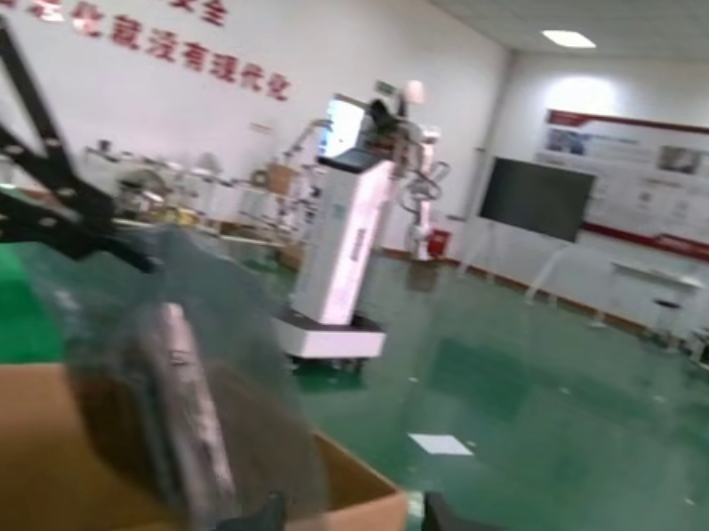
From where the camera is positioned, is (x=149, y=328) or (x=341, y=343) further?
(x=341, y=343)

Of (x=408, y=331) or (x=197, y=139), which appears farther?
(x=197, y=139)

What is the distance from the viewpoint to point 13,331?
1.263 meters

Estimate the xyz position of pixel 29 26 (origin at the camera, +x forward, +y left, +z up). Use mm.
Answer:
(5276, 2808, 2071)

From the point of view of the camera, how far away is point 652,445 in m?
3.638

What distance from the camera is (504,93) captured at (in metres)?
7.876

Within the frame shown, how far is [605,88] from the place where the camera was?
6.980 m

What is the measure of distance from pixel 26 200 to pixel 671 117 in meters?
7.199

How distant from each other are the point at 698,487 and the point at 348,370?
187.2 centimetres

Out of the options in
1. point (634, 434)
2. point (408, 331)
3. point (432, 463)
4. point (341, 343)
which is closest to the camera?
point (432, 463)

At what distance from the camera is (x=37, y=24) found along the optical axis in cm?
531.6

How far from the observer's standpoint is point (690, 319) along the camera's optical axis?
238.97 inches

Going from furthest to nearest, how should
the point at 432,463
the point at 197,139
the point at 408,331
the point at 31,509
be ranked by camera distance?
1. the point at 197,139
2. the point at 408,331
3. the point at 432,463
4. the point at 31,509

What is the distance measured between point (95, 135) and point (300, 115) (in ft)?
7.196

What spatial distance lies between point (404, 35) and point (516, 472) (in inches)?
231.00

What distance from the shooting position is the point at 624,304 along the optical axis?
6.488m

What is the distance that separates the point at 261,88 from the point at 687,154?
4307mm

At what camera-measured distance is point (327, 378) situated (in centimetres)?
332.3

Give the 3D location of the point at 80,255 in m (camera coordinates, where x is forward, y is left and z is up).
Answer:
(0.274, 0.123, 0.005)

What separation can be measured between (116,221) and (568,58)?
25.695 feet

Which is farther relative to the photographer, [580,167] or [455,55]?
[455,55]

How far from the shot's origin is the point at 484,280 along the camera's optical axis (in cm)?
747.4

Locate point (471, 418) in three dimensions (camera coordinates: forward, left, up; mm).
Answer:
(3312, -610, -803)
